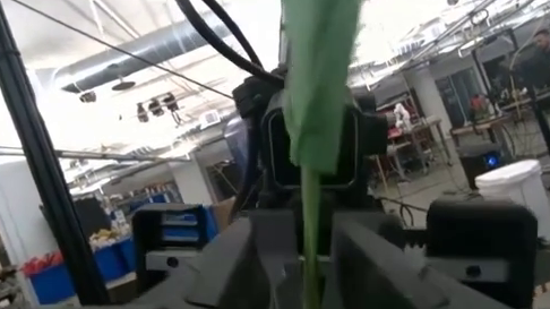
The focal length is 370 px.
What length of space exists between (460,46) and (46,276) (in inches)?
197.21

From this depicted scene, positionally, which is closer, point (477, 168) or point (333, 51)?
point (333, 51)

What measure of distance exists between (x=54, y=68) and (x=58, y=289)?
8.230ft

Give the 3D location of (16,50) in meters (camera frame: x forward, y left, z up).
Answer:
(0.581, 0.420, 0.169)

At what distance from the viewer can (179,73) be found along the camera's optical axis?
183.81 inches

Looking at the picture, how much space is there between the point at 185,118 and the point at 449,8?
3614 millimetres

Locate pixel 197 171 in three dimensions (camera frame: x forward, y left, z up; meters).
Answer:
(4.675, 1.002, -0.223)

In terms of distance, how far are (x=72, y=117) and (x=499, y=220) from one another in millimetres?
4909

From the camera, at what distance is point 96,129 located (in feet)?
14.571

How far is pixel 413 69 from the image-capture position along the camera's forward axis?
15.988ft

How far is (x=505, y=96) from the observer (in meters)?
4.492

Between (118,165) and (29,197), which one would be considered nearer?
(29,197)

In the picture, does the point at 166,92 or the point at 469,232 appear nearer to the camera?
the point at 469,232

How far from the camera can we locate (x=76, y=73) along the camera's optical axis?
3672mm

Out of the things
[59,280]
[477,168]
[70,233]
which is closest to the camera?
[70,233]

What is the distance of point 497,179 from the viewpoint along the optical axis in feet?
9.946

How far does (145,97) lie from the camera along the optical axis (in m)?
4.638

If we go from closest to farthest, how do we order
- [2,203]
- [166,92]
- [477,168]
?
[2,203]
[477,168]
[166,92]

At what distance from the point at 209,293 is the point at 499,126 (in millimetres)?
5045

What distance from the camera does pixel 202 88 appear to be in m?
4.726

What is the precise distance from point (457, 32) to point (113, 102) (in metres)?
4.412

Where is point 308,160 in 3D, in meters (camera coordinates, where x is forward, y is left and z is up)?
(0.098, -0.009, -0.002)

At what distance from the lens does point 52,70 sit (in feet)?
12.002
